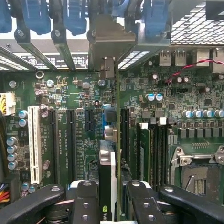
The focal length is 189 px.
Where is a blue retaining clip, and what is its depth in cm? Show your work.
Position in the image: (75, 13)
Edges: (63, 17), (85, 16)
Size in pixels = √((85 − 63)² + (17 − 16)²) = 22 px
Physical size ≈ 1.1 cm
Depth = focal length × physical size ÷ size in pixels = 189 × 1.1 ÷ 22 = 9.5 cm
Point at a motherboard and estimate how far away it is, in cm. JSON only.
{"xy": [75, 90], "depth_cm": 21.6}
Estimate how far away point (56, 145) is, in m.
0.216
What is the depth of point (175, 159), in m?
0.227
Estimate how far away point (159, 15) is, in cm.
9.4
